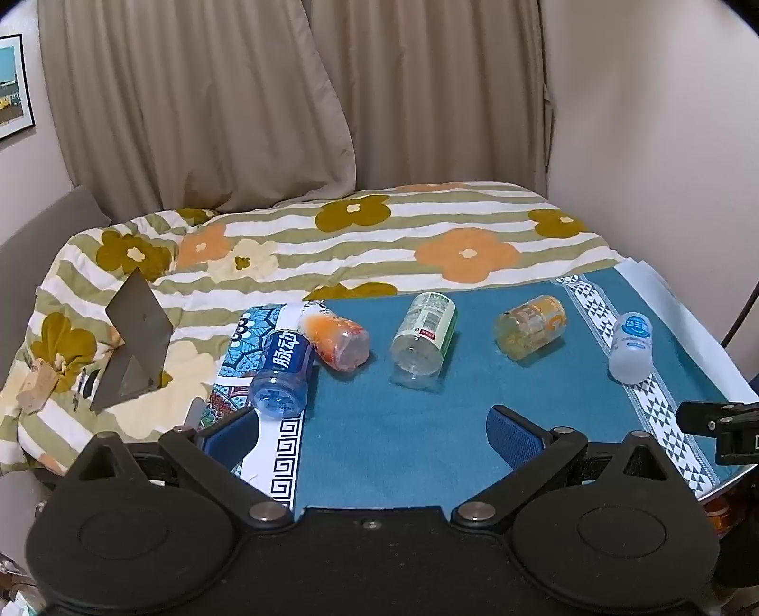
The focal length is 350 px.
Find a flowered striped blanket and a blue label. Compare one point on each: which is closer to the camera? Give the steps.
Flowered striped blanket: pixel (475, 234), depth ≈ 102.6 cm
Blue label: pixel (288, 347), depth ≈ 38.9 cm
Depths: 38.9 < 102.6
Answer: blue label
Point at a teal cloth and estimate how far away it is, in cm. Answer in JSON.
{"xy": [380, 443], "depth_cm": 35.3}
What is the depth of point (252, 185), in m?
1.421
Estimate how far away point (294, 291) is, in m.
0.924
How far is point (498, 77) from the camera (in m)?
1.167
